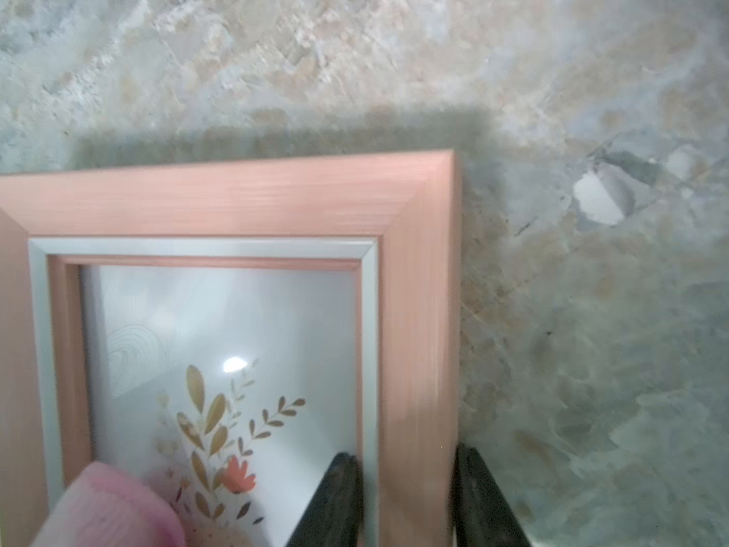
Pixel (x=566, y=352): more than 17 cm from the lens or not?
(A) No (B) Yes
A
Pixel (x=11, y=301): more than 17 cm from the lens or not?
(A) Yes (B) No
B
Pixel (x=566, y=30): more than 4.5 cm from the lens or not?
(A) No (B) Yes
B
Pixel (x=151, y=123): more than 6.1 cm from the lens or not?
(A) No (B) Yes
B
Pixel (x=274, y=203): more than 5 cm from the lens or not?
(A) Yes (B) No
A
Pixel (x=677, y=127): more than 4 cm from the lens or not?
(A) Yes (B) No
A
